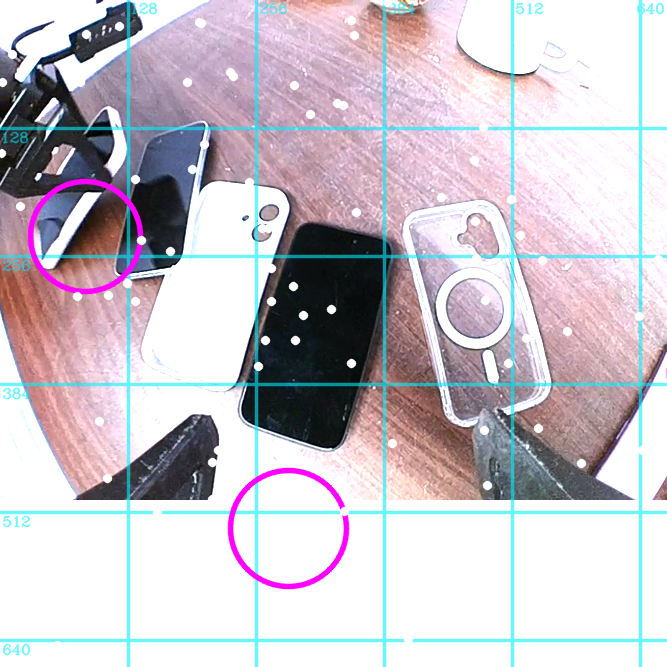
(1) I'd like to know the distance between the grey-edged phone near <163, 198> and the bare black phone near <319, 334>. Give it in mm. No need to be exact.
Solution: 167 mm
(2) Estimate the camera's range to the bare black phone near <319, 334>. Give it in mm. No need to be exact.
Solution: 221 mm
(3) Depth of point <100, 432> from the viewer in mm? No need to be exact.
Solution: 201 mm
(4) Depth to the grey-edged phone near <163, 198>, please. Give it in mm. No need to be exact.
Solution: 263 mm
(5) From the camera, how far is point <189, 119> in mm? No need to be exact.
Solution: 316 mm
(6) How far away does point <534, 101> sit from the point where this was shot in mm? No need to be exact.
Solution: 308 mm
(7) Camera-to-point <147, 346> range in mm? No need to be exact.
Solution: 222 mm
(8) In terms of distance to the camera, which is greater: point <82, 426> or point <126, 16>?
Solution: point <82, 426>
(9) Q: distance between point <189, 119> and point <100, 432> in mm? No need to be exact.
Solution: 294 mm
